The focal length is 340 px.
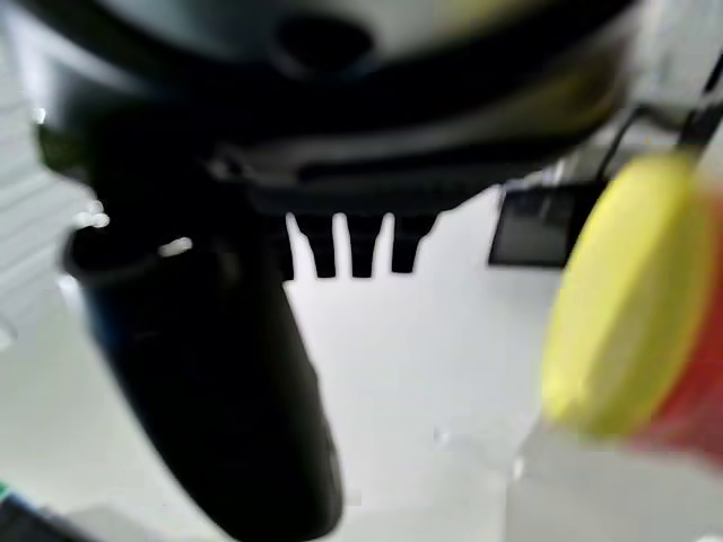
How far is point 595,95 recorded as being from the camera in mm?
53

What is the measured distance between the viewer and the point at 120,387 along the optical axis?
6.7 centimetres

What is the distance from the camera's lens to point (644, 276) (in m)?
0.075

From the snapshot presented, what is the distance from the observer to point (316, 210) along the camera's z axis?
0.257 ft

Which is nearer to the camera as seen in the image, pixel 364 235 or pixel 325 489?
pixel 325 489

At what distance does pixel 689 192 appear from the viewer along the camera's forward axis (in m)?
0.073

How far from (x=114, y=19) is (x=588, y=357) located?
113 millimetres

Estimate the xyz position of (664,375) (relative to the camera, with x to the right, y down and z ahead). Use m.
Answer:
(0.064, 0.020, 0.072)

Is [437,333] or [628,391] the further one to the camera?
[437,333]

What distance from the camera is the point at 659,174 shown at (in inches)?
3.13

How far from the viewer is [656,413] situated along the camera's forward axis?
0.243 ft

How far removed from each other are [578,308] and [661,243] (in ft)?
0.086

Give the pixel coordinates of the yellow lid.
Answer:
(627, 306)

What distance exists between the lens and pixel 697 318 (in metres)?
0.069

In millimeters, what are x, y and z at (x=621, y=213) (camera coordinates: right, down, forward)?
(65, -17, 85)

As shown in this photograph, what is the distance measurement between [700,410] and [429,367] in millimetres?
780

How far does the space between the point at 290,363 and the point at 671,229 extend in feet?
0.284

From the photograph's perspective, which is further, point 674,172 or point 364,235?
point 364,235
